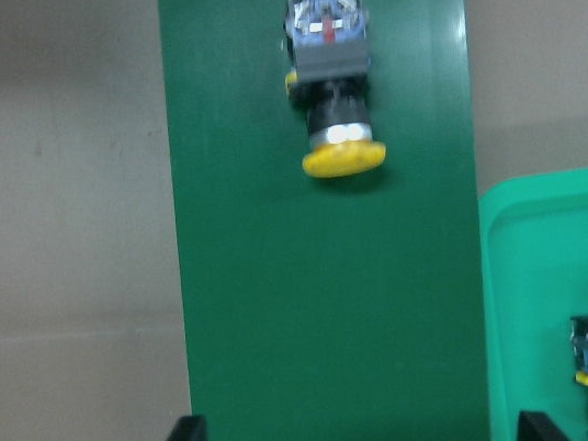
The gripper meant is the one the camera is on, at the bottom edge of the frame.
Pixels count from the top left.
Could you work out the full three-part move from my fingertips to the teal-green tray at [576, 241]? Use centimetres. 15.0 cm to the right, 4.3 cm up and 16.7 cm forward.
